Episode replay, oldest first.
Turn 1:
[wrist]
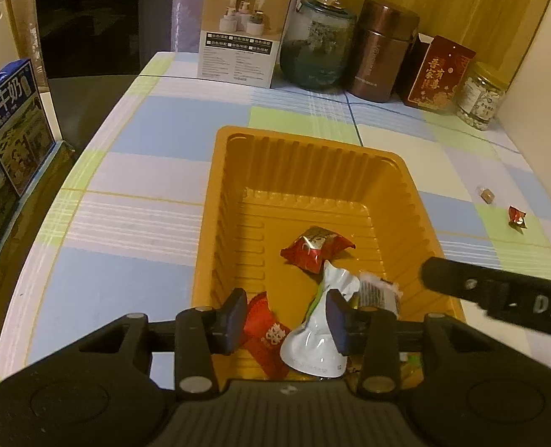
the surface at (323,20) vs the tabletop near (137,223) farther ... surface at (323,20)
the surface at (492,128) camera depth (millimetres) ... 614
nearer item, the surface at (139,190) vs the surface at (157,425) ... surface at (157,425)
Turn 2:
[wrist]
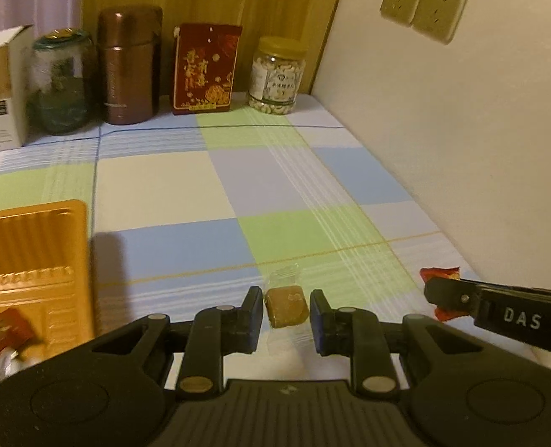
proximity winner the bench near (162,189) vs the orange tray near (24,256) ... orange tray
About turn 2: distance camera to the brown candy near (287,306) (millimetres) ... 143
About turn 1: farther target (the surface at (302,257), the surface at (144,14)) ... surface at (144,14)
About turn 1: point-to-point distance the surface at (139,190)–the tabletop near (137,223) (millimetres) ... 46
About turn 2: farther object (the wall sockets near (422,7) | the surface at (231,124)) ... surface at (231,124)
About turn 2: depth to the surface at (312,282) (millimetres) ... 326
